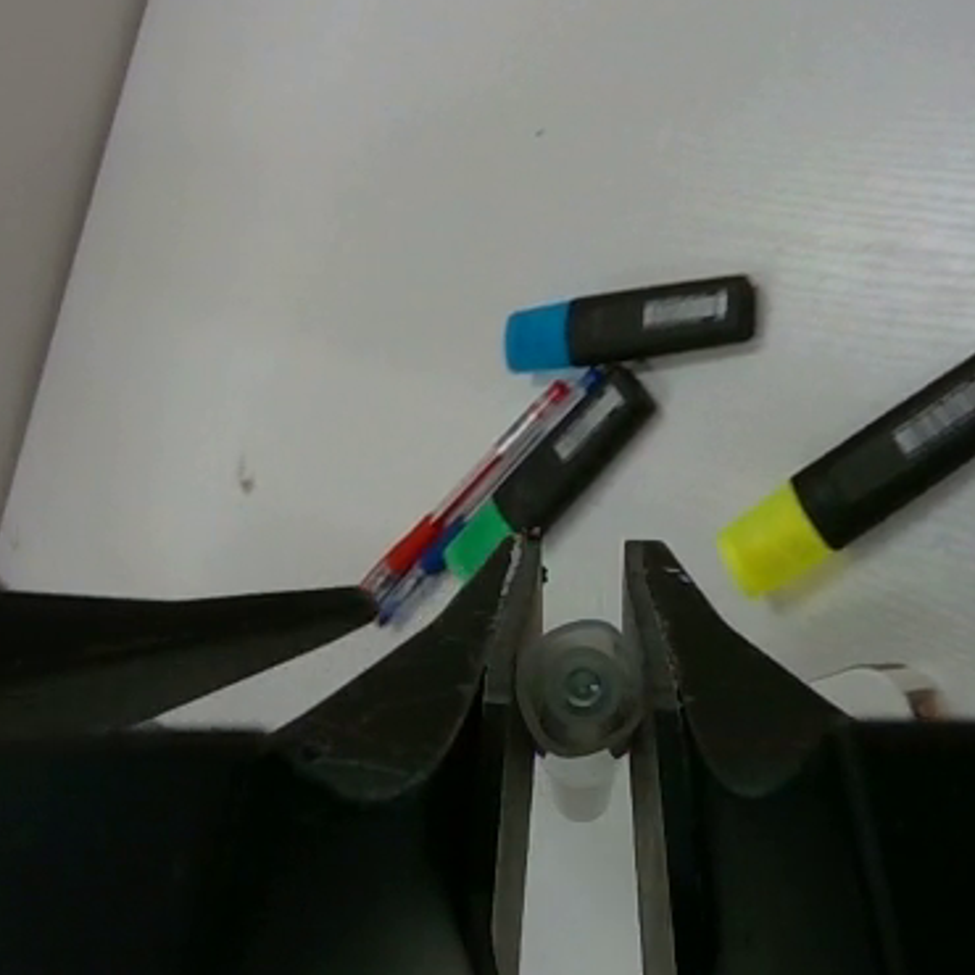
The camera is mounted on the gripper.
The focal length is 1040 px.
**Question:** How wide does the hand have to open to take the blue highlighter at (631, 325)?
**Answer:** 1.1 inches

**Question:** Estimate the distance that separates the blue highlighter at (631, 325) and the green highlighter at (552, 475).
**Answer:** 2.5 inches

